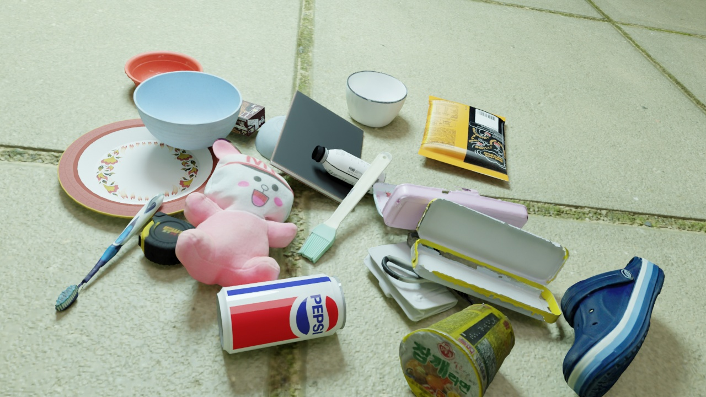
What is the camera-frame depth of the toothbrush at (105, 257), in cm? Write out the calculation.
Edges: (164, 195), (56, 309)
Real span across the view ≈ 18.8 cm
Span in the image = √((164 − 56)² + (309 − 195)²) = 157 px
Focal length ≈ 510 px
Distance = focal length × real span ÷ span in the image = 510 × 18.8 ÷ 157 = 61.1 cm
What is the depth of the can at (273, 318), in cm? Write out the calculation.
Edges: (218, 321), (346, 303)
Real span across the view ≈ 14.2 cm
Span in the image = √((346 − 218)² + (321 − 303)²) = 129 px
Distance = focal length × real span ÷ span in the image = 510 × 14.2 ÷ 129 = 56.1 cm
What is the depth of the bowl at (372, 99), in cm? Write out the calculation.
Edges: (346, 95), (407, 95)
Real span across the view ≈ 11.4 cm
Span in the image = 407 − 346 = 61 px
Distance = focal length × real span ÷ span in the image = 510 × 11.4 ÷ 61 = 95.3 cm
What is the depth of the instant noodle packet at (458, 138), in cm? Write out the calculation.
Edges: (429, 96), (508, 180)
Real span across the view ≈ 21.5 cm
Span in the image = √((508 − 429)² + (180 − 96)²) = 115 px
Distance = focal length × real span ÷ span in the image = 510 × 21.5 ÷ 115 = 95.3 cm
